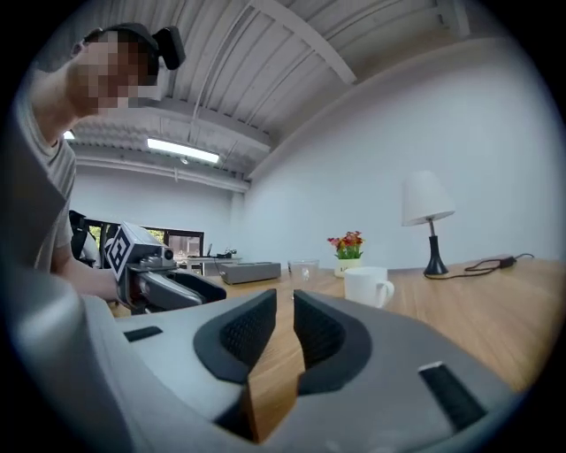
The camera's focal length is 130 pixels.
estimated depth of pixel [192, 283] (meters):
0.18
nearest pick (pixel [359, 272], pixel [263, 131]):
pixel [359, 272]
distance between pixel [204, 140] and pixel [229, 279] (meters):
3.04
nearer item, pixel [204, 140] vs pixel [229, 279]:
pixel [229, 279]
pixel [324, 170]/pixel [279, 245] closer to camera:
pixel [324, 170]
